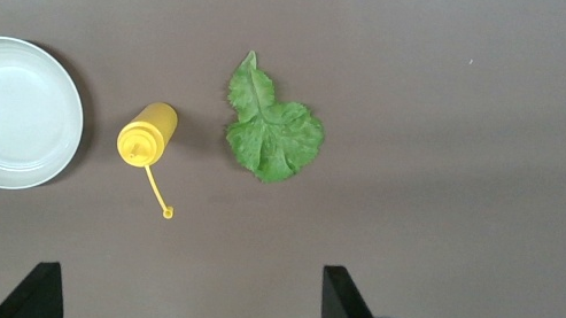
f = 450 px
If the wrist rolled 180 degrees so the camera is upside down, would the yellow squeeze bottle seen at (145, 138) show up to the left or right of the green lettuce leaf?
Right.

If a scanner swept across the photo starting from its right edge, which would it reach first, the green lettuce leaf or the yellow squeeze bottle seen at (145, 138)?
The green lettuce leaf.

